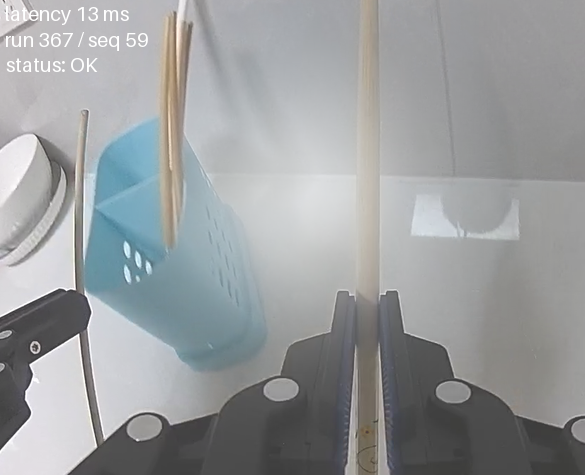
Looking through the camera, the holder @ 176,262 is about 25.0 centimetres away.
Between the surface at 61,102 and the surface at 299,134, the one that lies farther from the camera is the surface at 61,102.
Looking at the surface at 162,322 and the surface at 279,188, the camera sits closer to the surface at 162,322.
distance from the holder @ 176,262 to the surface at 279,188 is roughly 20.4 centimetres
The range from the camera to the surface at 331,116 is 35.5 centimetres.
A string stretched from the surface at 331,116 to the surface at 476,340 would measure 21.3 centimetres.
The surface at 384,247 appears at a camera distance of 35.8 centimetres.
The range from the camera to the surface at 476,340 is 28.5 centimetres.
